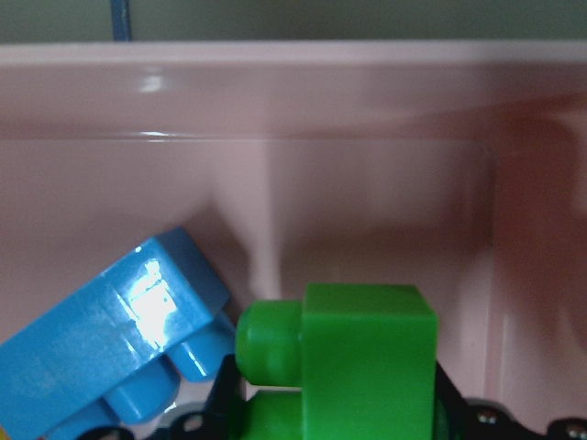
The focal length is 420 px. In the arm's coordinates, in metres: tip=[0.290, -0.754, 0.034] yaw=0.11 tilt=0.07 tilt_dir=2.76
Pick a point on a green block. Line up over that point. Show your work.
Green block: pixel (355, 344)
Spot straight below the gripper: (327, 376)
Offset right in the image: about 0.008 m
Offset up in the image: about 0.025 m
Image right, in the arm's axes = (cos(yaw), sin(yaw)) = (cos(0.11), sin(0.11)) = (0.994, 0.110)
Image up, in the arm's axes = (-sin(yaw), cos(yaw)) = (-0.110, 0.994)
Move = offset right * image right + offset up * image up = 0.008 * (0.994, 0.110) + 0.025 * (-0.110, 0.994) = (0.005, 0.026) m
New position = tip + move = (0.290, -0.754) + (0.005, 0.026) = (0.295, -0.728) m
Length of the move = sqrt(0.005^2 + 0.026^2) = 0.026 m
Lined up before the move (within 0.02 m)? 0.026 >= 0.02, so no
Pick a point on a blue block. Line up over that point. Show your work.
Blue block: pixel (98, 361)
Spot straight below the gripper: (327, 376)
Offset right in the image: about -0.084 m
Offset up in the image: about 0.008 m
Image right, in the arm's axes = (cos(yaw), sin(yaw)) = (cos(0.11), sin(0.11)) = (0.994, 0.110)
Image up, in the arm's axes = (-sin(yaw), cos(yaw)) = (-0.110, 0.994)
Move = offset right * image right + offset up * image up = -0.084 * (0.994, 0.110) + 0.008 * (-0.110, 0.994) = (-0.084, -0.001) m
New position = tip + move = (0.290, -0.754) + (-0.084, -0.001) = (0.206, -0.755) m
Length of the move = sqrt((-0.084)^2 + (-0.001)^2) = 0.084 m
Lined up before the move (within 0.02 m)? 0.084 >= 0.02, so no
